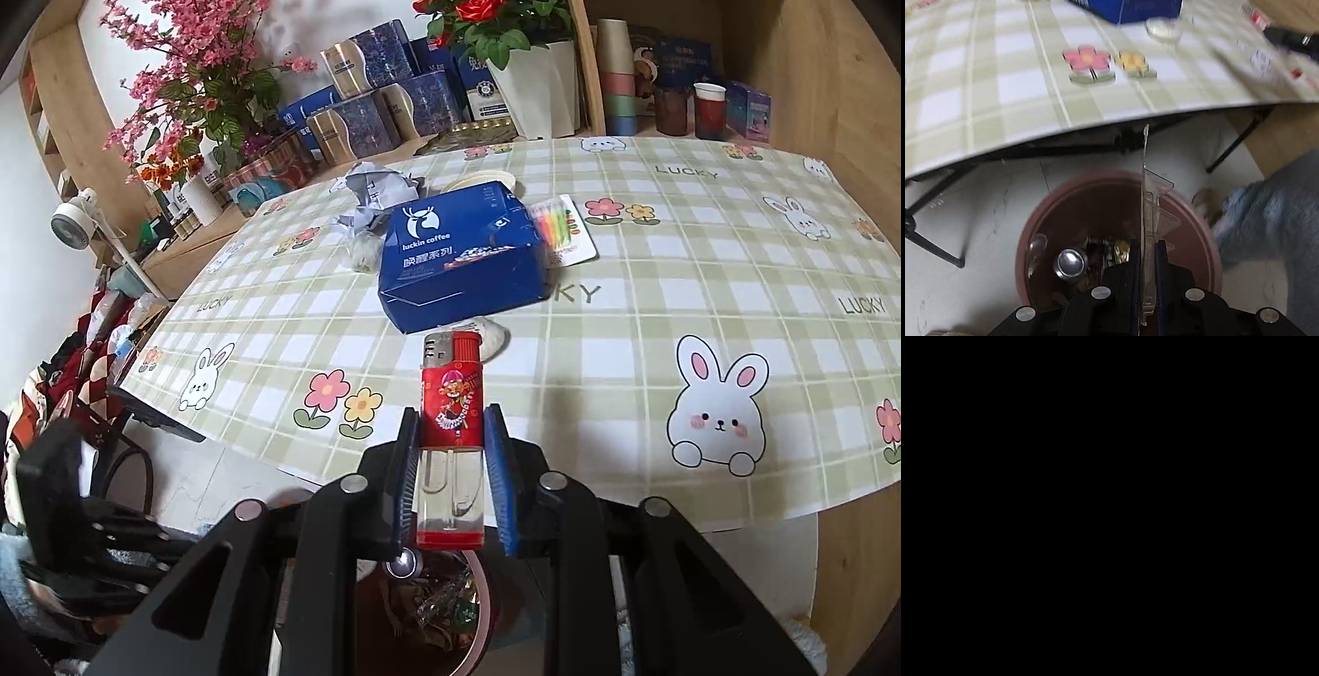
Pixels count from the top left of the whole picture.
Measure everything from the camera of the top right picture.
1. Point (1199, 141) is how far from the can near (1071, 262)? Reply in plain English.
Straight-line distance, the can near (1071, 262) to point (1199, 141): 662 millimeters.
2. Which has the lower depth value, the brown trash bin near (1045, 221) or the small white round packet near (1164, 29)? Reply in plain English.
In the depth comparison of the brown trash bin near (1045, 221) and the small white round packet near (1164, 29), the closer one is the small white round packet.
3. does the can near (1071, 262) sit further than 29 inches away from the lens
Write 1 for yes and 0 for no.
0
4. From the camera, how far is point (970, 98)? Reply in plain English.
Point (970, 98) has a depth from the camera of 151 millimeters.
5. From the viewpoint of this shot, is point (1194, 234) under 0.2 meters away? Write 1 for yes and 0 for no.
0
